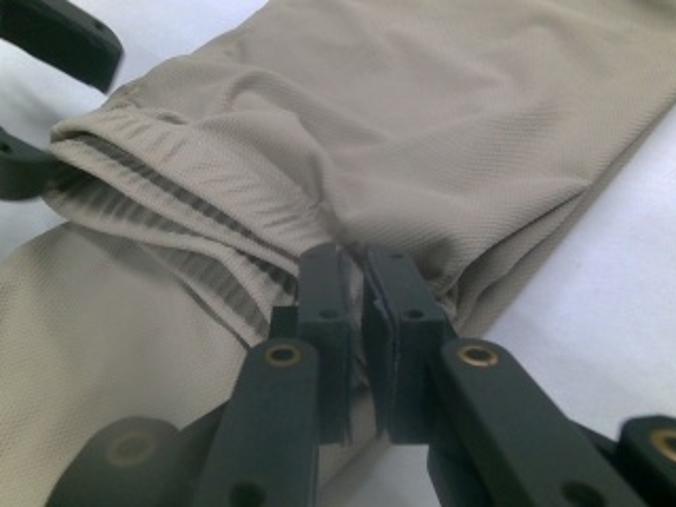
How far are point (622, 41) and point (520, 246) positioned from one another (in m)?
0.122

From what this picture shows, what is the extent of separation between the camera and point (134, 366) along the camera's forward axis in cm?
10.7

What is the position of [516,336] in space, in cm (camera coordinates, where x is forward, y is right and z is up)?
(12.9, 4.9, -2.3)

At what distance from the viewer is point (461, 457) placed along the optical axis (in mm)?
63

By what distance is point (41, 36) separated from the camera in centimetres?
15.3

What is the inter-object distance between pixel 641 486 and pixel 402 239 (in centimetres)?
6.8

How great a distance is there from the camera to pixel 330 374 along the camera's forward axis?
2.89 inches

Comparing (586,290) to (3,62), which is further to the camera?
(3,62)

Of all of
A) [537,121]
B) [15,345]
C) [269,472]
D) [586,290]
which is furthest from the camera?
[537,121]

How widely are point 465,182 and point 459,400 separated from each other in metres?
0.089

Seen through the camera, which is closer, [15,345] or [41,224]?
[15,345]

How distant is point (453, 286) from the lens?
0.377ft

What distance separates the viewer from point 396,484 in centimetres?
11.0

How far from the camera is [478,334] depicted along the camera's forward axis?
0.111m

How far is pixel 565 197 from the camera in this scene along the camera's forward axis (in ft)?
0.438

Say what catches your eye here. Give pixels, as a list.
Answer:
- ribbed band [212, 243]

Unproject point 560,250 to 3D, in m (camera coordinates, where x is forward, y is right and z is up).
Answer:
(0.136, 0.064, 0.001)
